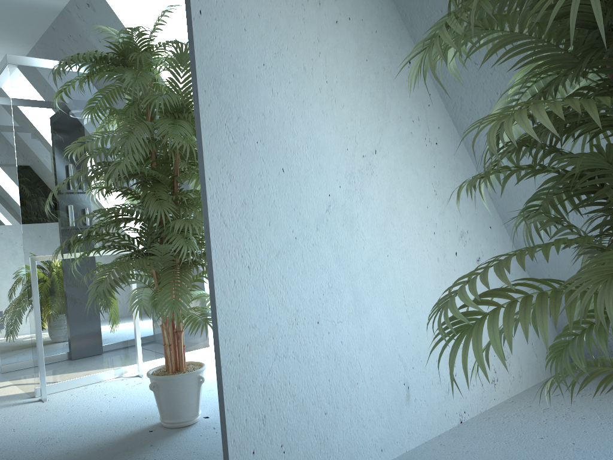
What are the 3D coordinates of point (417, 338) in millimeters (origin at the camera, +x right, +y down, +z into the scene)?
(442, 430, 2115)

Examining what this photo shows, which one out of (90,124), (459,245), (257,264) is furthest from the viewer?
(459,245)

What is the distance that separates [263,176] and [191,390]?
673 millimetres

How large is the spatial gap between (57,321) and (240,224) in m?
0.57

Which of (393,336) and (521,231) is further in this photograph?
(521,231)

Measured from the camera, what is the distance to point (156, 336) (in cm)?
143

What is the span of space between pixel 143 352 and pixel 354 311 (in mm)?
775

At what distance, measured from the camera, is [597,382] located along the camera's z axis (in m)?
2.65

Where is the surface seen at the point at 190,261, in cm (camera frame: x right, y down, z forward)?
(-33, 9, 151)

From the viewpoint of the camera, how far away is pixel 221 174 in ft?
5.16

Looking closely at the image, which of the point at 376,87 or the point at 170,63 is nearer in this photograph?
the point at 170,63

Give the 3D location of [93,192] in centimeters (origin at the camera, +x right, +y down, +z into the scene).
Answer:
(-54, -9, 134)

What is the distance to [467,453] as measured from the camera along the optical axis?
6.47 ft

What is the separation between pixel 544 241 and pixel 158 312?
187 centimetres

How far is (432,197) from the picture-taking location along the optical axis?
7.32 feet

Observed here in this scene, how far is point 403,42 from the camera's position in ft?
7.09

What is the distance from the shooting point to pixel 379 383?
1959mm

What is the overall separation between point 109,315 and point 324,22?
123 centimetres

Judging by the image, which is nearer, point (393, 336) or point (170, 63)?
point (170, 63)

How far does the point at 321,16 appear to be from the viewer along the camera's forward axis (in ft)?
6.15

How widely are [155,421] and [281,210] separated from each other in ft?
2.36

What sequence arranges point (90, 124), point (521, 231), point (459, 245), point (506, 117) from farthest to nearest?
point (521, 231), point (459, 245), point (90, 124), point (506, 117)

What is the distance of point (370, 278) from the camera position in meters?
1.96
